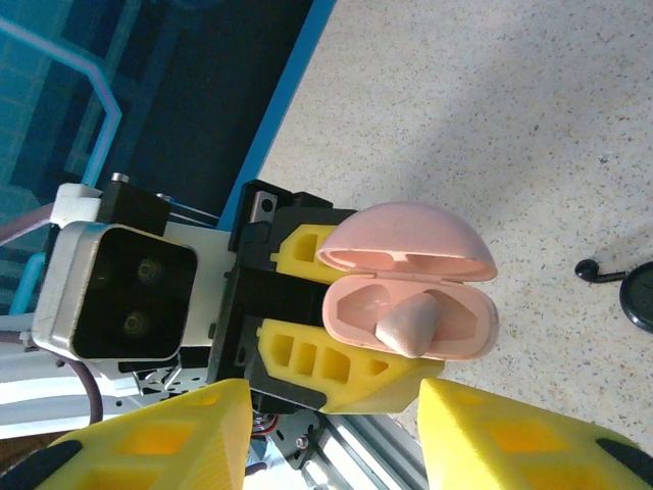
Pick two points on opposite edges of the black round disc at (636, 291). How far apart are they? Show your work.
Real size ≈ 3.7 cm
Edge pixels: (636, 268), (636, 325)
Size in pixels = 325 − 268 = 57 px
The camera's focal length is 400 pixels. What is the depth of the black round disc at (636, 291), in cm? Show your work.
Depth = focal length × real size / size in pixels = 400 × 3.7 / 57 = 26.0 cm
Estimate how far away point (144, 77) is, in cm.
57.6
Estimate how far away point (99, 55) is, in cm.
53.5
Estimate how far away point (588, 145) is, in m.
0.316
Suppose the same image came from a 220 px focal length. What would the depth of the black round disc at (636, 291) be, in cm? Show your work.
Depth = focal length × real size / size in pixels = 220 × 3.7 / 57 = 14.3 cm
